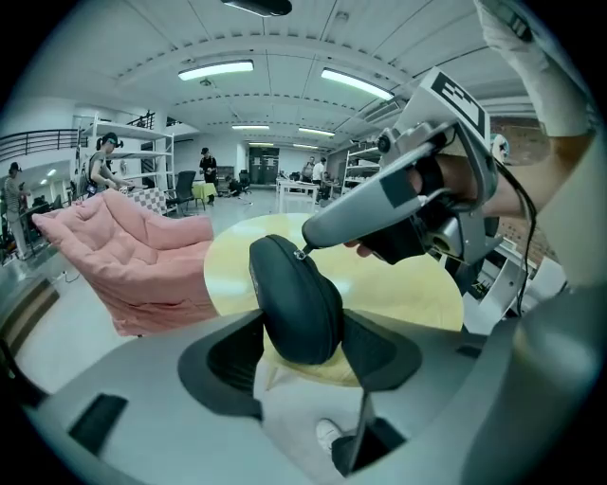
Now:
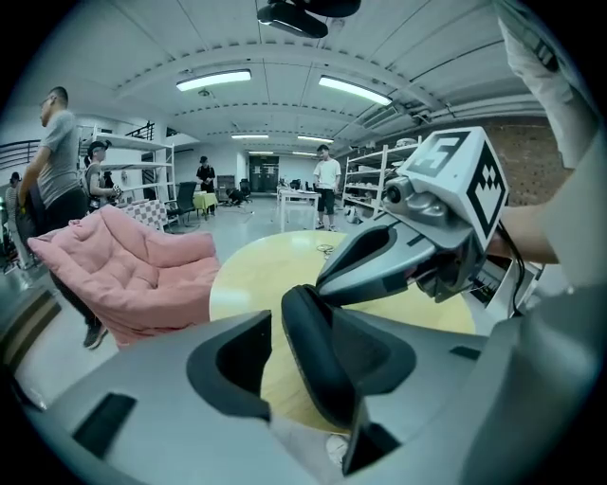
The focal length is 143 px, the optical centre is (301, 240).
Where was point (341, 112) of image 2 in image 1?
[343, 105]
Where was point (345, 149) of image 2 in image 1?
[346, 143]
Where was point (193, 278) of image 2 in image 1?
[191, 255]
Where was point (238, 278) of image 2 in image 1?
[233, 243]
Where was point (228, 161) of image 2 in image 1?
[227, 152]
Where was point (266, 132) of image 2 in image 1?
[267, 123]
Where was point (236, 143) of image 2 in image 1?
[236, 134]
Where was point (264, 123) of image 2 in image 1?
[265, 114]
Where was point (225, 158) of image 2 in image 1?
[225, 149]
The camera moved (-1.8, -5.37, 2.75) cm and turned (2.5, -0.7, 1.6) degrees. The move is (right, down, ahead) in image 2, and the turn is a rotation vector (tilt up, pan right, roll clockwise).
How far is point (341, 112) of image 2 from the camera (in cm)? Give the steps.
Match in image 1: (343, 105)
Lens distortion: too large to triangulate
Estimated depth: about 288.9 cm
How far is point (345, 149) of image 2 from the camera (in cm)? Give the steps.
Match in image 1: (346, 143)
Lens distortion: too large to triangulate
Estimated depth: about 496.1 cm
